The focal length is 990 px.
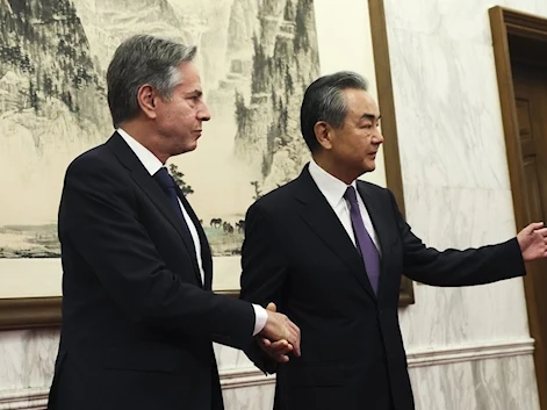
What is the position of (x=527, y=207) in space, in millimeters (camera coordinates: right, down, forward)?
(1155, 11, 4481)

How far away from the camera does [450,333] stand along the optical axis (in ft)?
13.3

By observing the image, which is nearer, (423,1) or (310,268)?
(310,268)

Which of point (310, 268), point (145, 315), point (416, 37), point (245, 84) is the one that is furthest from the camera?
point (416, 37)

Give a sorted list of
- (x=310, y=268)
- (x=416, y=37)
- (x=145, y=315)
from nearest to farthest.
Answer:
(x=145, y=315) < (x=310, y=268) < (x=416, y=37)

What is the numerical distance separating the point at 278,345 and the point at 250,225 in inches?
27.5

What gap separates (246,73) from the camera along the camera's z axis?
354cm

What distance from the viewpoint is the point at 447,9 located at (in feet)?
14.4

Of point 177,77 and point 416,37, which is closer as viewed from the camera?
point 177,77

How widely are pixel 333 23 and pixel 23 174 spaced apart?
4.94ft

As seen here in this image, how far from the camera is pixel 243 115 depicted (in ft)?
11.5

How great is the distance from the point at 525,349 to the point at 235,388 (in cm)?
160

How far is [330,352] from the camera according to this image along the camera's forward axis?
2.54 m

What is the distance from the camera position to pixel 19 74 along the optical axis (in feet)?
9.63

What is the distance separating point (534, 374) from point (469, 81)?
4.37 feet

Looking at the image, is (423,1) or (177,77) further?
(423,1)

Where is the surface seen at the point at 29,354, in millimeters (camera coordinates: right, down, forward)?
(-705, 433, 2845)

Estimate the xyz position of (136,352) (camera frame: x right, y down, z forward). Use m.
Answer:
(-0.28, 0.30, 2.00)

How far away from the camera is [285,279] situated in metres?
2.60

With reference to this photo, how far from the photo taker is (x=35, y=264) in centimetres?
288

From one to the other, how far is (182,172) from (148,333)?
1.34 metres

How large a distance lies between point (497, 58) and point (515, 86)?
49 cm

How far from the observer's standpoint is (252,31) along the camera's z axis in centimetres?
361
